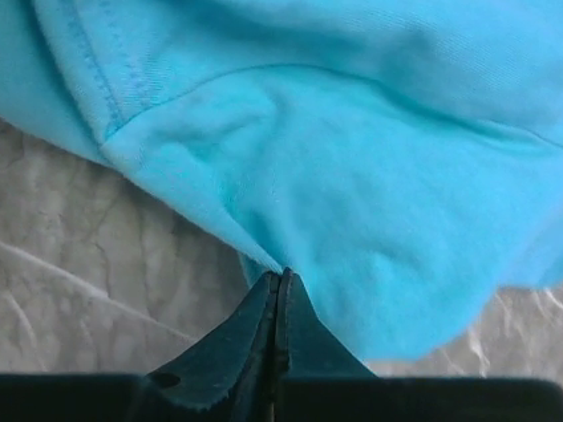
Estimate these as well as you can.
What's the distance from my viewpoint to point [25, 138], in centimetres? Around 14.3 cm.
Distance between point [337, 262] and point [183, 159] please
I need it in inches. approx 2.1 in
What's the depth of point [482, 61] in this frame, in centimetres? Roughly 13.8 cm from the viewpoint.
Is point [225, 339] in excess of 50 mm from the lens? Yep
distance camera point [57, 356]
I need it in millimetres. Looks like 161 mm.
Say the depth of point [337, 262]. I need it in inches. The depth is 6.0 in.
